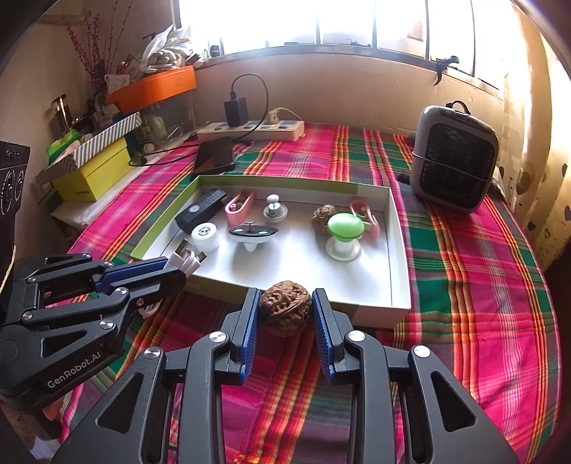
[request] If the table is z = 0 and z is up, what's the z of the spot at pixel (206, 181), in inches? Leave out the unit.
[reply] 1.0
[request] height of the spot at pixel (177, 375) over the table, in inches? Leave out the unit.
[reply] 3.4
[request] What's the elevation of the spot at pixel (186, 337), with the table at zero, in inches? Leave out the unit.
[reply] 0.0
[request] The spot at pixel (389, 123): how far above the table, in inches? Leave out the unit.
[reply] 0.6
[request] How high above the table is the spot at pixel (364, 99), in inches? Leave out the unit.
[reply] 2.9
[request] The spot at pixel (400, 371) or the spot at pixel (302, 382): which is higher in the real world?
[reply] spot at pixel (400, 371)
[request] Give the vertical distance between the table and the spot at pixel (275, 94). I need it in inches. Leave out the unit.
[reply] 2.9
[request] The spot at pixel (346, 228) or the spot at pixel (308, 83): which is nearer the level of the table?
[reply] spot at pixel (346, 228)
